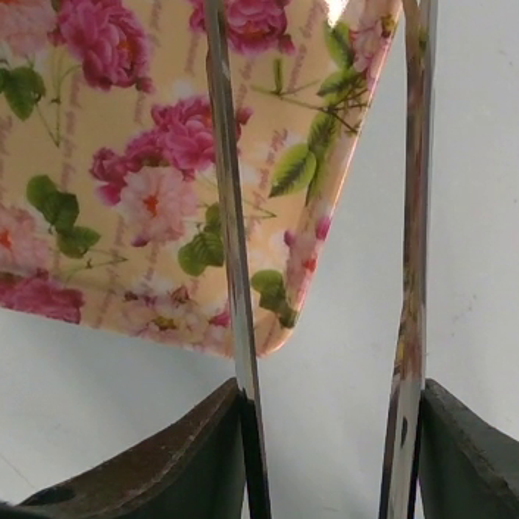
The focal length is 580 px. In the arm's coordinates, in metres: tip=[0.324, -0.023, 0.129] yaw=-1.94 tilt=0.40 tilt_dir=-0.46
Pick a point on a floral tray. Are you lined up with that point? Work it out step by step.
Floral tray: at (37, 155)
Where the gripper would land: (324, 253)
Offset right in the image ≈ -0.110 m
Offset up in the image ≈ 0.041 m
Image right, in the arm's axes = (cos(yaw), sin(yaw)) = (cos(-1.94), sin(-1.94)) = (-0.361, -0.933)
Image up, in the arm's axes = (-sin(yaw), cos(yaw)) = (0.933, -0.361)
Move = offset right · image right + offset up · image up = -0.110 · (-0.361, -0.933) + 0.041 · (0.933, -0.361) = (0.078, 0.088) m
Goal = tip + move = (0.324, -0.023) + (0.078, 0.088) = (0.402, 0.065) m
Length of the move = √(0.078² + 0.088²) = 0.118 m
Lined up (within 0.02 m)? 0.118 ≥ 0.02, so no
